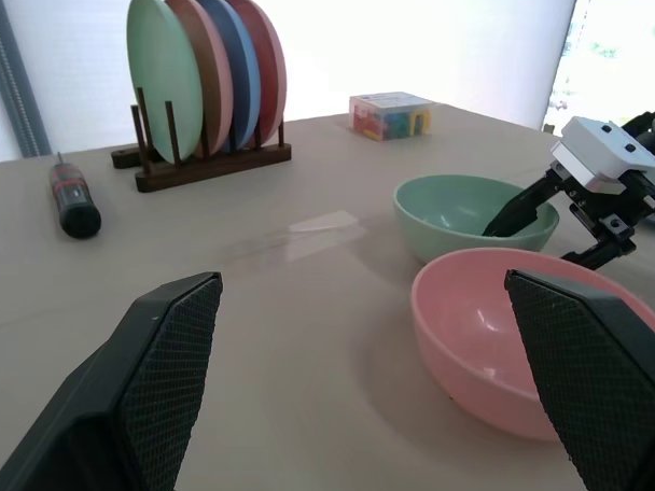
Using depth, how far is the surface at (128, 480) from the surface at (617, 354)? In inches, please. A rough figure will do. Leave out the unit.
3
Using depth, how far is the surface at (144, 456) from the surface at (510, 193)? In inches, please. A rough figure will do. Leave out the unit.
16
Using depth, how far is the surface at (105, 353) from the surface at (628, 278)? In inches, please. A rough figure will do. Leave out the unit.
16
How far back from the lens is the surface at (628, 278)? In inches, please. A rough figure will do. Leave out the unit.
14
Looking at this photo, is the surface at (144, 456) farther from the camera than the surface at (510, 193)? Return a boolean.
false
